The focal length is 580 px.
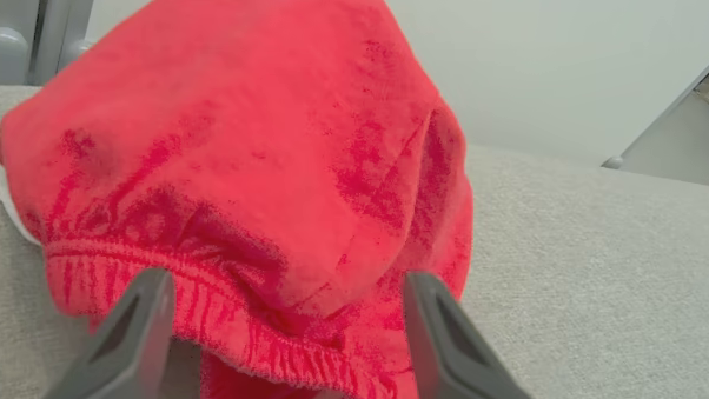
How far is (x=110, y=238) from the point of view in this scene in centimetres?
12.1

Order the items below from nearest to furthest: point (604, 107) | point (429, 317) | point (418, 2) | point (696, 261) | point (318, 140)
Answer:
point (429, 317)
point (318, 140)
point (696, 261)
point (418, 2)
point (604, 107)

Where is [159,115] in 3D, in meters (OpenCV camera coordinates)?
(-0.046, -0.020, 0.134)

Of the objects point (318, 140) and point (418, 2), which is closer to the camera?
point (318, 140)

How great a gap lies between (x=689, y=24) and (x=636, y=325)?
0.711 meters

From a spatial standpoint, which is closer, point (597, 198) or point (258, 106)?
point (258, 106)

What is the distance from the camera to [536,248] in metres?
0.355

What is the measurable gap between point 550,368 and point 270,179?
186mm

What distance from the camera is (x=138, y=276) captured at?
99 mm

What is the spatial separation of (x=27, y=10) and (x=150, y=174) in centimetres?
47.2

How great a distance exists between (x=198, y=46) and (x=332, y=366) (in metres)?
0.096

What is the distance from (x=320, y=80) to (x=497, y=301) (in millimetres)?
170

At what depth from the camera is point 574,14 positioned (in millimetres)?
782

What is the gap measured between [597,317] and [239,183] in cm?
25.5

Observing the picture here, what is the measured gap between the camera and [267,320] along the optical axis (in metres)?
0.137

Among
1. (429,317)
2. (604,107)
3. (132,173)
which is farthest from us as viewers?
(604,107)

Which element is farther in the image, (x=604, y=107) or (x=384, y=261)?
(x=604, y=107)

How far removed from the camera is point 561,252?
0.367 meters

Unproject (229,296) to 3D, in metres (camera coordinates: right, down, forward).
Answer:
(-0.029, 0.022, 0.130)

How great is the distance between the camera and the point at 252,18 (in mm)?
171

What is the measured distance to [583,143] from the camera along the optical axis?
38.94 inches

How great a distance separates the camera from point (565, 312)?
311 mm

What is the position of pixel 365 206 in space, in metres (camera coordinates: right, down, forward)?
(0.003, 0.002, 0.159)
